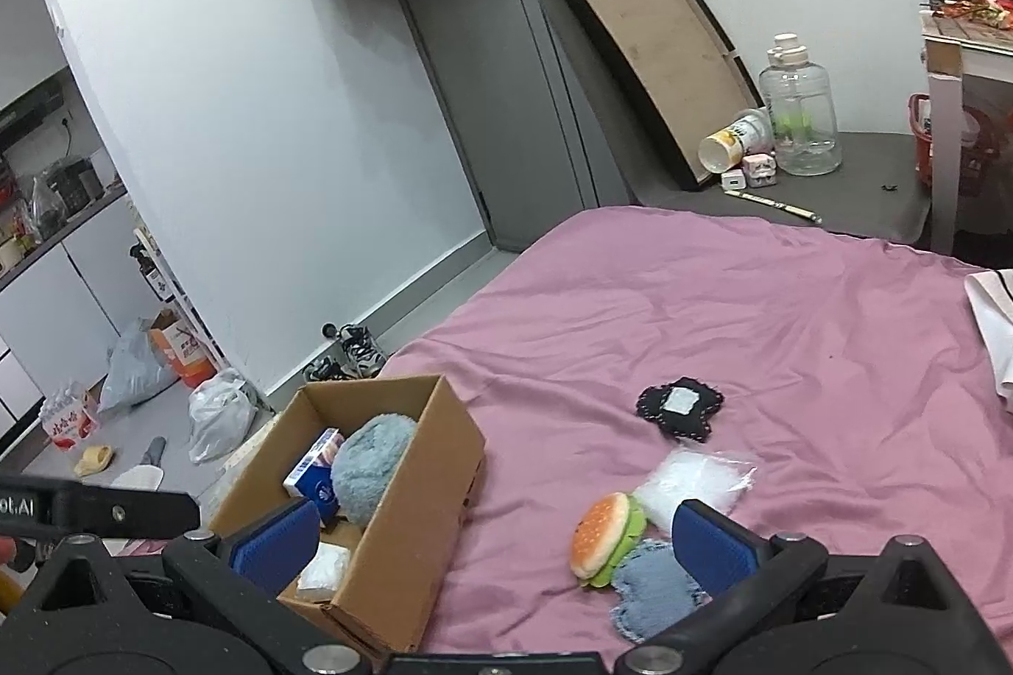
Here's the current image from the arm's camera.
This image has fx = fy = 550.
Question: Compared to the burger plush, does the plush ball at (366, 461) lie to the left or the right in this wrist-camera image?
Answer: Left

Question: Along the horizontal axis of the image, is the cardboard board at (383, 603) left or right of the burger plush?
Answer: Left

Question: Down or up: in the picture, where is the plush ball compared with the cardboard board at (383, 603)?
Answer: Up

